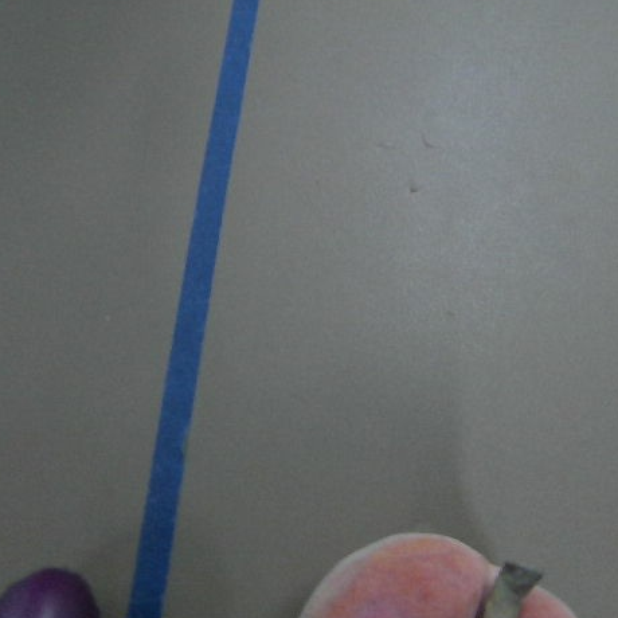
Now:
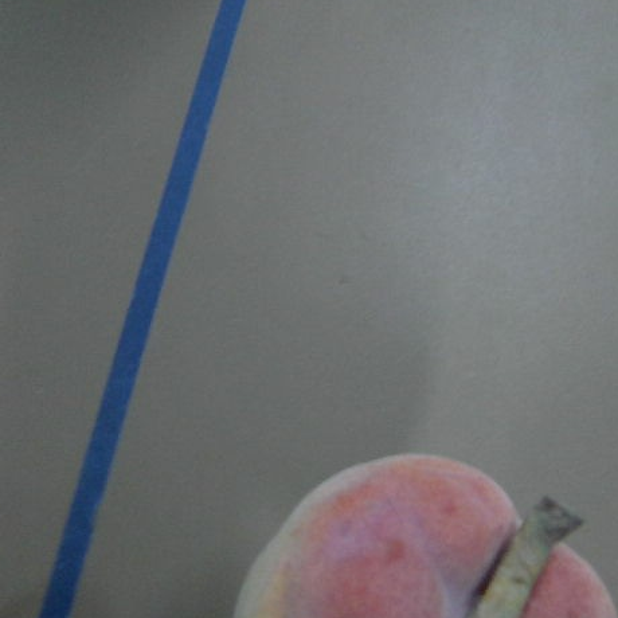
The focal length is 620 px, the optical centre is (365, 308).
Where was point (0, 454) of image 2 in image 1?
[74, 386]
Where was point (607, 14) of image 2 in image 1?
out of view
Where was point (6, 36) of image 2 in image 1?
out of view
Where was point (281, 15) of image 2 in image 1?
out of view
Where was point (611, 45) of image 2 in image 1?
out of view
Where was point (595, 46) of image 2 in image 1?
out of view
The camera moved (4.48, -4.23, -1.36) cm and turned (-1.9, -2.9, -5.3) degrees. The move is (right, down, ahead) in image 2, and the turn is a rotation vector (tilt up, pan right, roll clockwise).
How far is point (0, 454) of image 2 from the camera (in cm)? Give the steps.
In image 1: (74, 386)
Lens distortion: small
With the camera's turn undone = (74, 386) rotated by (1.9, 2.9, 5.3) degrees = (107, 339)
Disparity in y = 339 − 454 = -115 px
Pixels from centre = 339 − 308 = 31 px
Depth = (focal length × move down − pixels from centre × move ahead) ÷ disparity = (620 × (-4.23) − 31 × (-1.36)) ÷ (-115) = (-2622.6 − (-42.16)) ÷ (-115) = -2580.44 ÷ (-115) = 22.4 cm
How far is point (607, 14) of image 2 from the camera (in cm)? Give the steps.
In image 1: out of view, so can't triangulate
Estimated depth ≈ 30.7 cm
